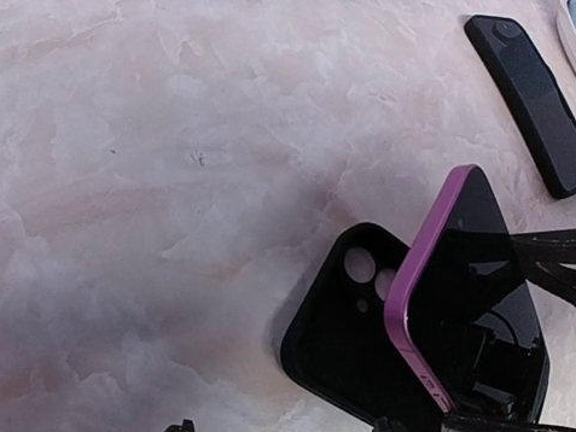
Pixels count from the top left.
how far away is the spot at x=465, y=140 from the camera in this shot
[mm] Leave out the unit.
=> 240
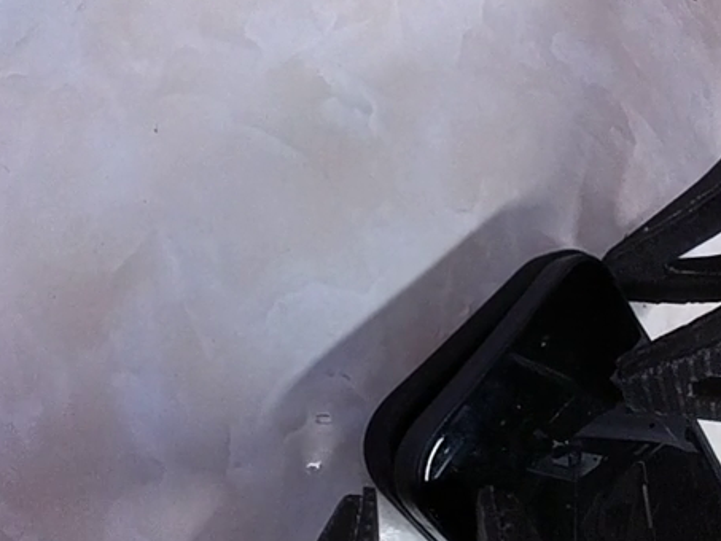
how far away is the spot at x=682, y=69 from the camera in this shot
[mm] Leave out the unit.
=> 172
